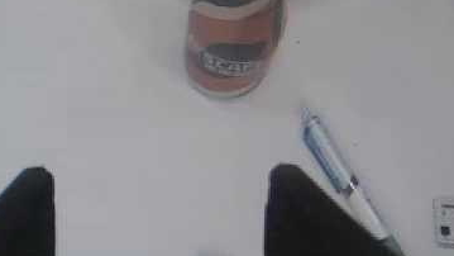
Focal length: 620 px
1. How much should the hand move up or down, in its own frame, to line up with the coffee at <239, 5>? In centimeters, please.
You'd move 2.0 cm down.
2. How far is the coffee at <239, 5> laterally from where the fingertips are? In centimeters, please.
Approximately 4.2 cm right.
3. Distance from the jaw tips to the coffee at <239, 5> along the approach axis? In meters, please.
Something like 0.198 m.
